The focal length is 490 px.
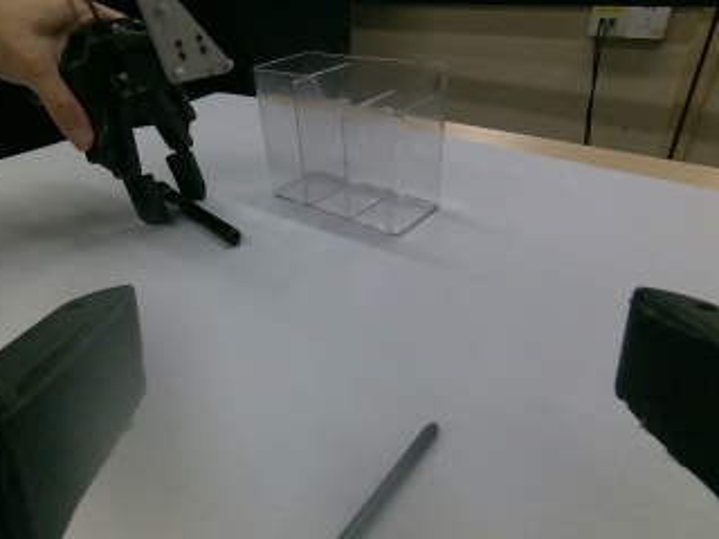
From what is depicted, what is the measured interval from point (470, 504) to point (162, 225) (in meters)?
0.290

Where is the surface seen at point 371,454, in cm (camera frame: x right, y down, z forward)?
(0.5, 7.4, 19.4)

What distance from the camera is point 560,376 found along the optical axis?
0.225 metres

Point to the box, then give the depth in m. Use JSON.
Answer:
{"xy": [353, 140], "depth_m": 0.313}

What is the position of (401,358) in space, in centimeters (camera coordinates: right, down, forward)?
(2.0, 4.3, 23.9)

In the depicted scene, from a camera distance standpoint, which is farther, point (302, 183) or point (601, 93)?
point (601, 93)

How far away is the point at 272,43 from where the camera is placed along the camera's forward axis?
1.159 m

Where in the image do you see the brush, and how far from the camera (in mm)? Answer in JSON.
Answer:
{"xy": [210, 225], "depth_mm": 343}

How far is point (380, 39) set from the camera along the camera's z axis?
165.5cm

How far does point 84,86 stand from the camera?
0.292 m

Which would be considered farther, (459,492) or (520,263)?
(520,263)

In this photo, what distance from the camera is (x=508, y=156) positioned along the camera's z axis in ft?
1.442

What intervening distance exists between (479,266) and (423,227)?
0.057m

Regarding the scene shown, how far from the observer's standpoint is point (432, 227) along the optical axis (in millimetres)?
342

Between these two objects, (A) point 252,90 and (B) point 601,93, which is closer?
(A) point 252,90

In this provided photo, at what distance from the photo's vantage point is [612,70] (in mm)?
1321

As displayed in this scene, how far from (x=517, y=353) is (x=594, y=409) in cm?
4.1

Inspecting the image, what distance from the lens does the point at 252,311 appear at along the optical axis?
273 mm

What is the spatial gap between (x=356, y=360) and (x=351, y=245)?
0.107 meters
